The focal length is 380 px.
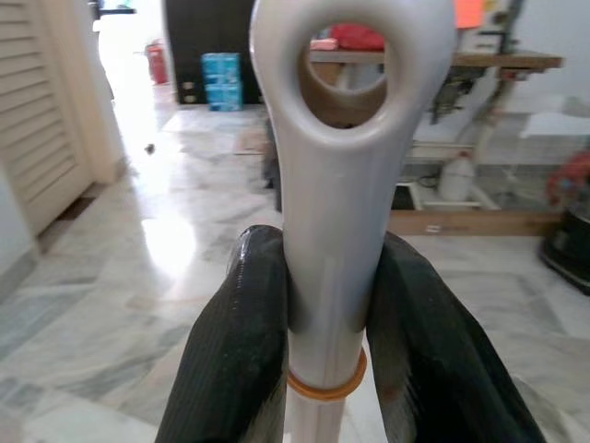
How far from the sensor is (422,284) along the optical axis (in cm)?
7.2

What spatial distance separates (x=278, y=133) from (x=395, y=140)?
0.064 feet

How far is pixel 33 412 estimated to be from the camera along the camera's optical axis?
2.899 ft

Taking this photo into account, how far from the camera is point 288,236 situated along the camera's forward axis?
77mm

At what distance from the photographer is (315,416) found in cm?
11.6

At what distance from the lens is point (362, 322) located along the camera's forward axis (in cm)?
9.0

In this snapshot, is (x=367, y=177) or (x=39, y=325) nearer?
(x=367, y=177)

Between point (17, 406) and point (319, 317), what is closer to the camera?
point (319, 317)

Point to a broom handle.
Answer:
[332,185]

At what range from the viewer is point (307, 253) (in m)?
0.074

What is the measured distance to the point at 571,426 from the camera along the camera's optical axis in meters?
0.883

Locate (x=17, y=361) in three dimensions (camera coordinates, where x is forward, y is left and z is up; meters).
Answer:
(0.993, 0.745, -0.374)

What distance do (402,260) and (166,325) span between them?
1150 mm

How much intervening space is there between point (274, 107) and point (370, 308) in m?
0.051

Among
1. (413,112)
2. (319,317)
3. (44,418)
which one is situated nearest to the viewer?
(413,112)

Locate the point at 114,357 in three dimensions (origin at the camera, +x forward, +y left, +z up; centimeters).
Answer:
(100.6, 49.6, -36.9)

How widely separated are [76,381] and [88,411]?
0.327 ft

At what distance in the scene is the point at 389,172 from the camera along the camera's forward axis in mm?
66
